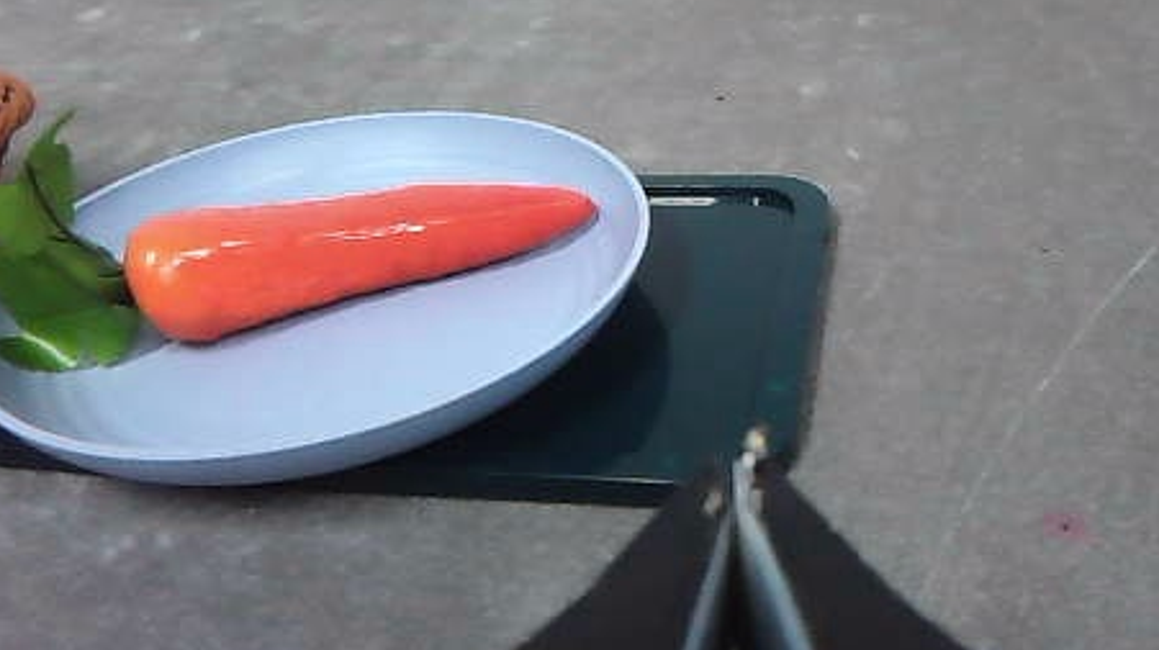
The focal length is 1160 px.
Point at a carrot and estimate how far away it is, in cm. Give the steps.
Position in the image: (214, 273)
Edges: (130, 286), (594, 209)
Size in the image = √((594 - 130)² + (286 - 209)²) = 470 px
Physical size ≈ 13.9 cm
Depth = focal length · physical size / size in the image = 1160 · 13.9 / 470 = 34.3 cm
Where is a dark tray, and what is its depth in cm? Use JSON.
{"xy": [705, 350], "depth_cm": 34.8}
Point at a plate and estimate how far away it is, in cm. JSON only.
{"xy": [345, 384], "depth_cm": 33.5}
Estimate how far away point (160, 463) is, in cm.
27.8
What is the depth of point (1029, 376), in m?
0.336
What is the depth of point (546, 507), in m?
0.304
